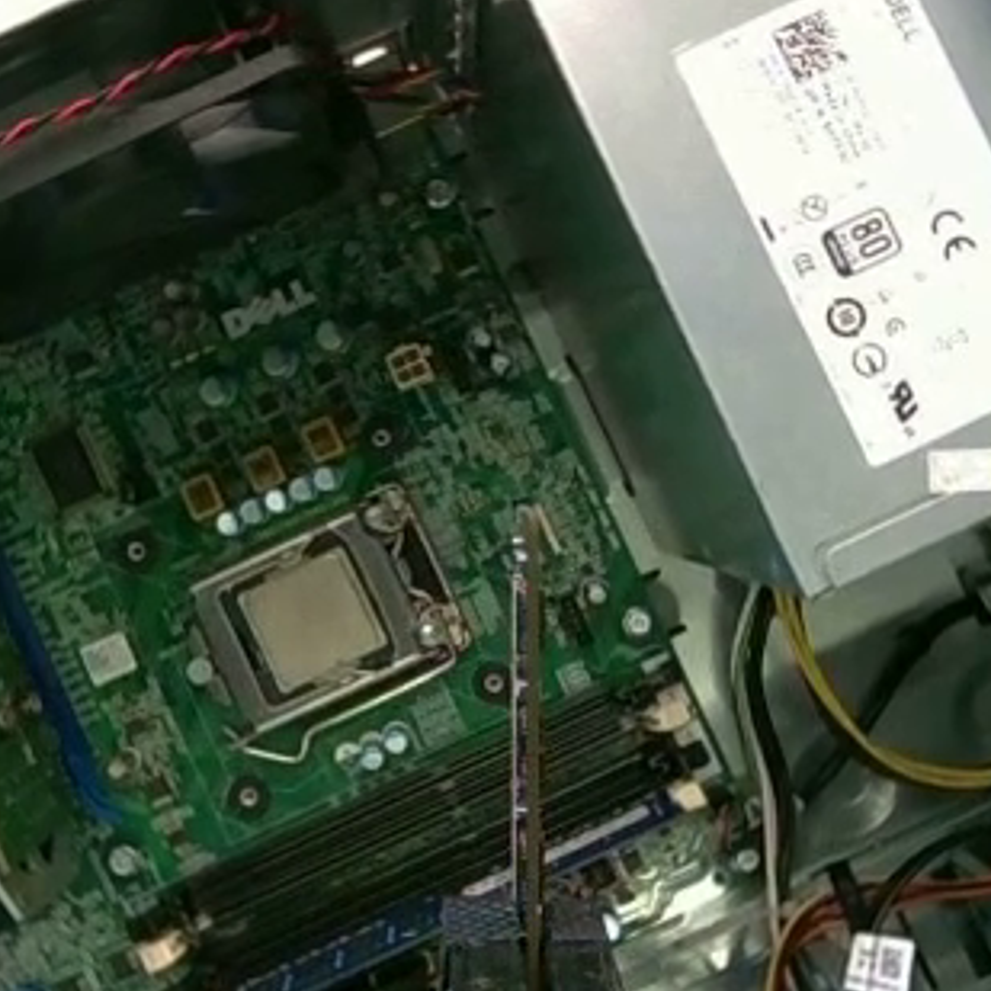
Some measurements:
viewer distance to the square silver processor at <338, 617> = 35 cm
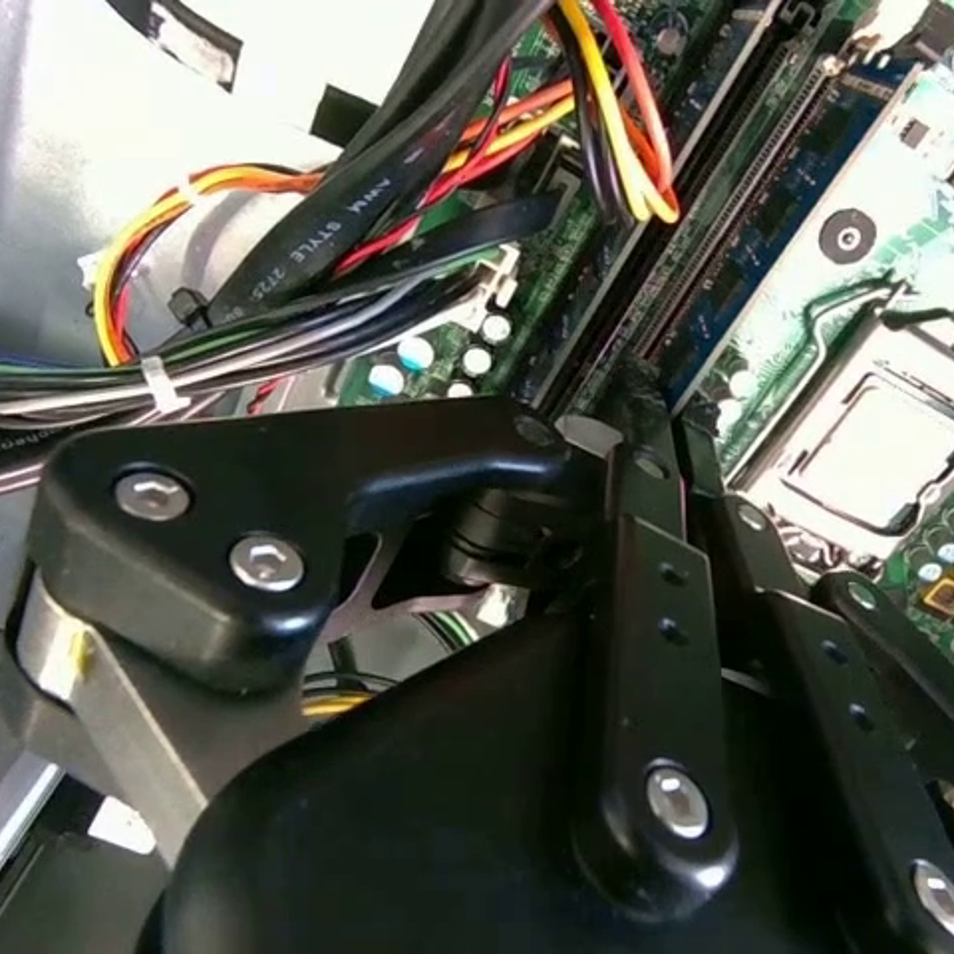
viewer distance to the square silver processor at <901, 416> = 18 cm
